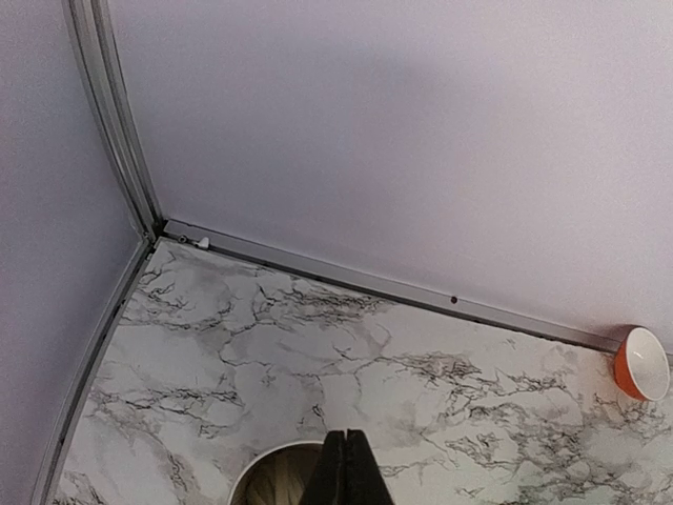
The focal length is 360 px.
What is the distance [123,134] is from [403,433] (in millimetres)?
447

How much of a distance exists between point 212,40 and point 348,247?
276mm

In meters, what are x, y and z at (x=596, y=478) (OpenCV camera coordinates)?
(0.343, 0.295, 0.331)

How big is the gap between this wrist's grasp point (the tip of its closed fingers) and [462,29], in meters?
0.253

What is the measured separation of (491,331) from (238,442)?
0.335 metres

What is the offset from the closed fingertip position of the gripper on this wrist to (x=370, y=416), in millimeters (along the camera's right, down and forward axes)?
(29, 114, 262)

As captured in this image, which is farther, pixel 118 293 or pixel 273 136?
pixel 118 293

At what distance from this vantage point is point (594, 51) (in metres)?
0.180

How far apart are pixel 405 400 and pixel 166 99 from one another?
40.4cm

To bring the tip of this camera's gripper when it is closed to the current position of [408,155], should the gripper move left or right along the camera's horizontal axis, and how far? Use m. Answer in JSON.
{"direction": "right", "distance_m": 0.057}

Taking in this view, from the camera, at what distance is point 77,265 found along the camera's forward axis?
33.1 centimetres

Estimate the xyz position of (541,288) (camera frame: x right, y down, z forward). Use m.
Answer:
(0.255, 0.038, 0.408)

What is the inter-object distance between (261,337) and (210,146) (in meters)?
0.213

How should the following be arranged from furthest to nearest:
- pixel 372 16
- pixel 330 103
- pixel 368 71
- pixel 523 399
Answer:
pixel 523 399, pixel 330 103, pixel 368 71, pixel 372 16

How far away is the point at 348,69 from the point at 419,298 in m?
0.295

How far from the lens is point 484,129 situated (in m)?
0.263

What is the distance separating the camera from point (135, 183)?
0.379 meters

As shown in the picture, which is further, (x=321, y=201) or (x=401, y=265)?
(x=401, y=265)

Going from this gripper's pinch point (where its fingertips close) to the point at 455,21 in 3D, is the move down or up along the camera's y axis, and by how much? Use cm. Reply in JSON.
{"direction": "up", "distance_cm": 21.6}

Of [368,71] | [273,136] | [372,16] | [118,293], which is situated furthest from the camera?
[118,293]

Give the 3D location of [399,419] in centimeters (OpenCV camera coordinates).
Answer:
(6.1, 17.3, 35.6)

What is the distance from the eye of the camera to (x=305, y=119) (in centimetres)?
29.5

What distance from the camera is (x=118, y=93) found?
288 millimetres

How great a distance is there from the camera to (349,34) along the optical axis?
0.735 feet

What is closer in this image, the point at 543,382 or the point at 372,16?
the point at 372,16

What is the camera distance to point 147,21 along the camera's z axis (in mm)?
230

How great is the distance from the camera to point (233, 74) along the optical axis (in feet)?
0.879
